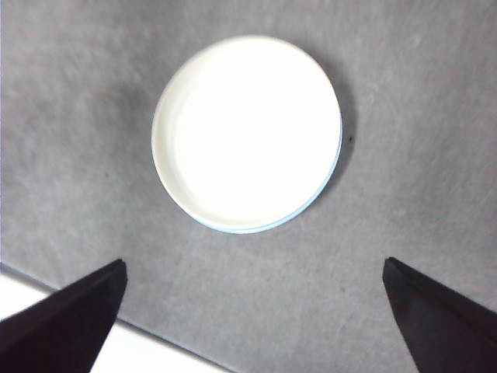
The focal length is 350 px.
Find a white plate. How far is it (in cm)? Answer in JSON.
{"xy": [247, 126], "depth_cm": 39.0}
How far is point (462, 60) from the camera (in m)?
0.34
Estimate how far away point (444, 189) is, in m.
0.32
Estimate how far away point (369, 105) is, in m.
0.36
